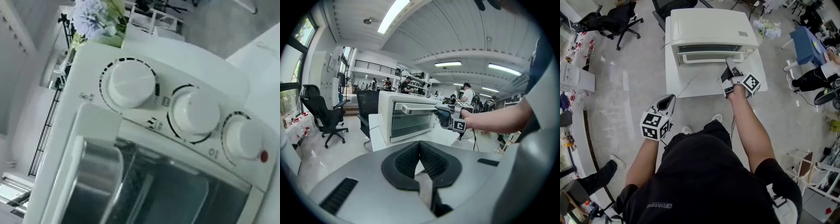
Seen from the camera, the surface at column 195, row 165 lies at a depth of 18 cm.
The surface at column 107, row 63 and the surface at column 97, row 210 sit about 13 cm from each other.
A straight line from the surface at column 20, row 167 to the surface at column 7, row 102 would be 246 cm long.
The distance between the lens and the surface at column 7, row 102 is 257 cm.
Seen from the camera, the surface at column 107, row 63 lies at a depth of 16 cm.
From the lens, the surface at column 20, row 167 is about 380 cm away.
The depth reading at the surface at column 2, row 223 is 204 cm.
